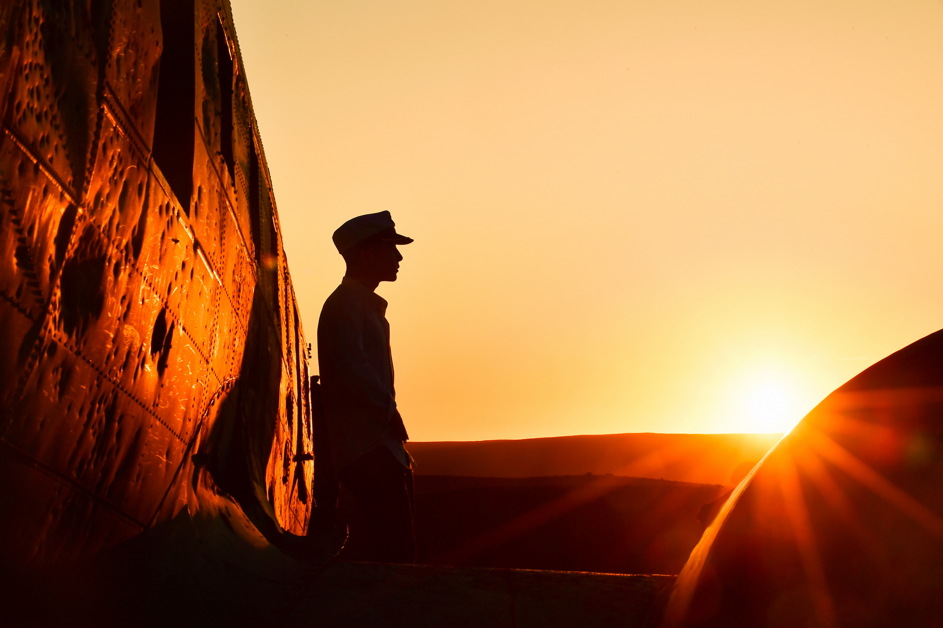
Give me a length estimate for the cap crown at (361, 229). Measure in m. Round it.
0.2 m
